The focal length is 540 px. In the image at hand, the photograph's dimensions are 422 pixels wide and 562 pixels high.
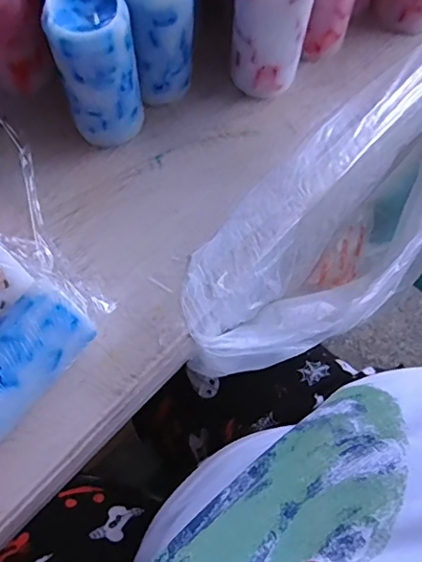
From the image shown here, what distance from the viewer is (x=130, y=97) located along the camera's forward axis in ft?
1.29

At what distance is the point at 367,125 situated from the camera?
43.6 centimetres

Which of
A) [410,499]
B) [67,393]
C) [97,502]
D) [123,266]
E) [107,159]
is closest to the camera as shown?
[410,499]

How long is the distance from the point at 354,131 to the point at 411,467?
285mm

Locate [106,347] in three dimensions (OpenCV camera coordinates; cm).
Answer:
(-6.9, 4.5, 35.9)

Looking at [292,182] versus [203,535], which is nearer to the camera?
[203,535]

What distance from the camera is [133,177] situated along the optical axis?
1.353ft

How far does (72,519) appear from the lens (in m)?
0.45

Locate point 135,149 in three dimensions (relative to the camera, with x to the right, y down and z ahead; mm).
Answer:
(-56, -94, 423)

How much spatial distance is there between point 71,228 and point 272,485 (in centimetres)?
24.0

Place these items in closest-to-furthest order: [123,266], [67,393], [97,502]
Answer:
[67,393] → [123,266] → [97,502]

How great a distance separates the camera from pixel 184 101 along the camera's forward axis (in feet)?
1.45

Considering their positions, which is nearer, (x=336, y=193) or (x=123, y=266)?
(x=123, y=266)

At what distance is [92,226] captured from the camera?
0.40 metres

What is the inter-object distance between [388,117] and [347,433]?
28.7 cm

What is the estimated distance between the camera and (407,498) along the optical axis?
0.676ft

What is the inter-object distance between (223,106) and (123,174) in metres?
0.10

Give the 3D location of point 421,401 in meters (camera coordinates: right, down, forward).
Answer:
(0.093, 0.054, 0.238)

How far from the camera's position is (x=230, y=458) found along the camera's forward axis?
1.308ft

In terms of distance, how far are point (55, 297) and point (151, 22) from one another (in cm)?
18.4

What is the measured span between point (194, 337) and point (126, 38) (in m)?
0.19

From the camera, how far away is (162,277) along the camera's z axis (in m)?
0.38
